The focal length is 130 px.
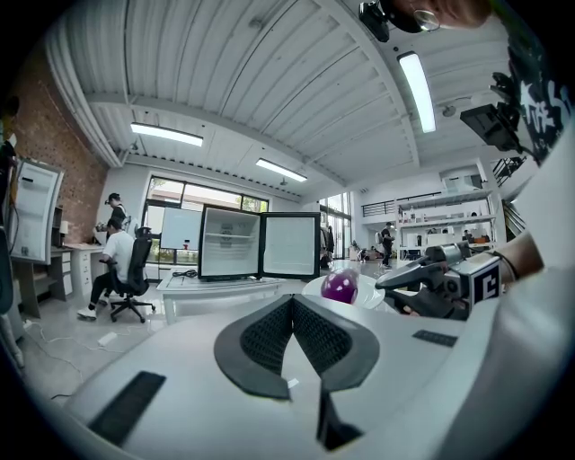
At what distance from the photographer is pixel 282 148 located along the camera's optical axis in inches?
92.67

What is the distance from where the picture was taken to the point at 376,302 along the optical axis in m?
0.174

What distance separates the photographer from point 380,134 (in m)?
1.809

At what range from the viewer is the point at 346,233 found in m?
5.057

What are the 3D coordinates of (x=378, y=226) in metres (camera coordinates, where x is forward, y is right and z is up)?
(4.670, 3.445, 0.118)

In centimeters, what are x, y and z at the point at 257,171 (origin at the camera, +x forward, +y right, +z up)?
(338.0, -83.3, 155.8)

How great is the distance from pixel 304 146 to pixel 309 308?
115.27 inches

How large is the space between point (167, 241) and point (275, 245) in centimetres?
298.6

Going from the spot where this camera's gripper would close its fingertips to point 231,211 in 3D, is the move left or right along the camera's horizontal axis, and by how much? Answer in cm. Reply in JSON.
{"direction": "left", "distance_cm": 40.1}

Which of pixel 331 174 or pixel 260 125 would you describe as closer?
pixel 260 125

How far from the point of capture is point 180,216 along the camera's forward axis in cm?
262.3

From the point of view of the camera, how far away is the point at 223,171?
3.337 m

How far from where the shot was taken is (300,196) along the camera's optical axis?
491.9 cm

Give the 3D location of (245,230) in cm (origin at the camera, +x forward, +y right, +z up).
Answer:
(116.0, -37.9, -0.5)

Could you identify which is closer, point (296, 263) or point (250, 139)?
point (296, 263)

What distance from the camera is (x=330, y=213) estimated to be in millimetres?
4987

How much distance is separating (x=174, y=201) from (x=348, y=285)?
4319 millimetres

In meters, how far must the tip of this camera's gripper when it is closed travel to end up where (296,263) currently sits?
0.828

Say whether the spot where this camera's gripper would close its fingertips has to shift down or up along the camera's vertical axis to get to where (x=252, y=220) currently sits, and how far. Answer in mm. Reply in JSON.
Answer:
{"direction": "up", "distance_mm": 130}

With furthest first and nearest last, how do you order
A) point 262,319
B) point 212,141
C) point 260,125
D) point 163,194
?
point 163,194, point 212,141, point 260,125, point 262,319

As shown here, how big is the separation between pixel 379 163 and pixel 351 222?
266.4cm

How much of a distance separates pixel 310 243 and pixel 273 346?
2.828ft

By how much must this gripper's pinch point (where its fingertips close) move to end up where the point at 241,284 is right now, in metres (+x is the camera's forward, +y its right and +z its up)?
(0.710, -0.317, -0.300)

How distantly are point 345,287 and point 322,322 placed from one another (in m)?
0.121

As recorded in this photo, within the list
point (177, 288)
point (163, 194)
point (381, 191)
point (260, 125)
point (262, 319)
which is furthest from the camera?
point (381, 191)

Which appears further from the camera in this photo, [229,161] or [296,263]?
[229,161]

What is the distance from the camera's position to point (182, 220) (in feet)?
8.735
